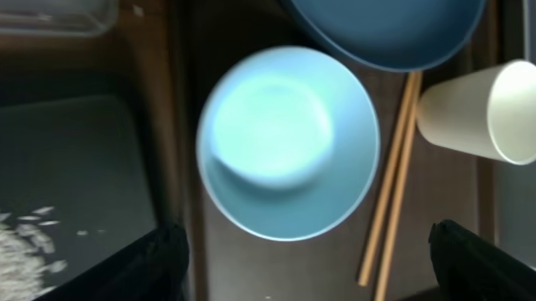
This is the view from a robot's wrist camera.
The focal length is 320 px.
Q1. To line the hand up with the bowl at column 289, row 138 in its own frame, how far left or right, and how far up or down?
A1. It's 14 millimeters to the left and 45 millimeters down.

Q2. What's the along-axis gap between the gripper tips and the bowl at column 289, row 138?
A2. Close to 143 millimeters.

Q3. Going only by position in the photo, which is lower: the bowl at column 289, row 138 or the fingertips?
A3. The fingertips are lower in the photo.

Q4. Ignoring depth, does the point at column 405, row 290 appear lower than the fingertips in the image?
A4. Yes.

